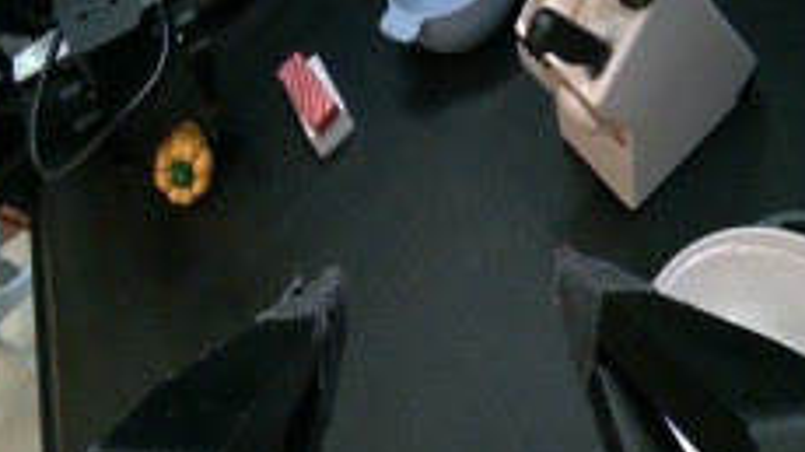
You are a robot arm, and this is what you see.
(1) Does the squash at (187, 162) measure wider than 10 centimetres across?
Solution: no
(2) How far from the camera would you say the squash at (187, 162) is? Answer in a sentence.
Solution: The depth at the squash at (187, 162) is 49.0 centimetres.
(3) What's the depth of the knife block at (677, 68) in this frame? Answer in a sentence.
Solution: The camera sees the knife block at (677, 68) at a depth of 30.5 centimetres.
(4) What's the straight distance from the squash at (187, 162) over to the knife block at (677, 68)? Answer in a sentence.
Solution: A straight line from the squash at (187, 162) to the knife block at (677, 68) would be 40.0 centimetres long.
